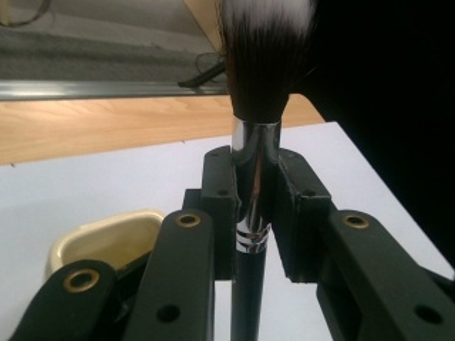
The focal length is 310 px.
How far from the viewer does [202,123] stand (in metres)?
0.502

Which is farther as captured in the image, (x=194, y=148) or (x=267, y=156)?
(x=194, y=148)

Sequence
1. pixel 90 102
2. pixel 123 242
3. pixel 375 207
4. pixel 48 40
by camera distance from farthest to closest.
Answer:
pixel 48 40
pixel 375 207
pixel 90 102
pixel 123 242

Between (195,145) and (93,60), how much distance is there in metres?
1.210

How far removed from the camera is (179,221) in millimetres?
74

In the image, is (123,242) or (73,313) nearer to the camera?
(73,313)

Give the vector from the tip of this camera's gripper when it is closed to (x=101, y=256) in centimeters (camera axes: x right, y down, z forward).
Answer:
(-9.7, 5.4, 10.3)

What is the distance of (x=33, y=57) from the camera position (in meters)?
1.238

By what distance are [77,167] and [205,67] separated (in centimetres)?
158.0

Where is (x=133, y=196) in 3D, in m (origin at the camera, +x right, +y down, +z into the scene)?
(-0.105, 0.029, 0.340)

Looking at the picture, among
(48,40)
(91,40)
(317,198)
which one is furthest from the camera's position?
(91,40)

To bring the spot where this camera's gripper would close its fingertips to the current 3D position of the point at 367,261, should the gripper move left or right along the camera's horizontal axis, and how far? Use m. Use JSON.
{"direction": "right", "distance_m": 0.020}

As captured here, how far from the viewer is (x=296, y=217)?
7.9 cm

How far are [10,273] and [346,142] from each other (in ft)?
1.954

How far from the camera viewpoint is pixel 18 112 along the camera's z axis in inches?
13.88

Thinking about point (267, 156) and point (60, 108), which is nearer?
point (267, 156)

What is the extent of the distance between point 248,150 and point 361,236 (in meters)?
0.038

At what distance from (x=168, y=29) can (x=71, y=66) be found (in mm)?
714

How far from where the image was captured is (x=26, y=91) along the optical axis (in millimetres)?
1130

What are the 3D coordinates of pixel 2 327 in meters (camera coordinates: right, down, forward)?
(-0.169, 0.118, 0.226)

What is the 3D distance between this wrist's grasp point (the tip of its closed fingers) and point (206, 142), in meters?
0.338

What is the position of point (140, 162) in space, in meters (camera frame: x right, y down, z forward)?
(-0.106, -0.009, 0.371)

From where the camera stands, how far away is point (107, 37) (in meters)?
1.518

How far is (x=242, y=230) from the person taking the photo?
0.324ft

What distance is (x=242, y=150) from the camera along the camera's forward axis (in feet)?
0.300

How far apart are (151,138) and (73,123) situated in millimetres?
101

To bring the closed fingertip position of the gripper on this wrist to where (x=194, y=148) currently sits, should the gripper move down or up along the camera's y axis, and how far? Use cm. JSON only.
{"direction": "up", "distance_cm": 3.8}
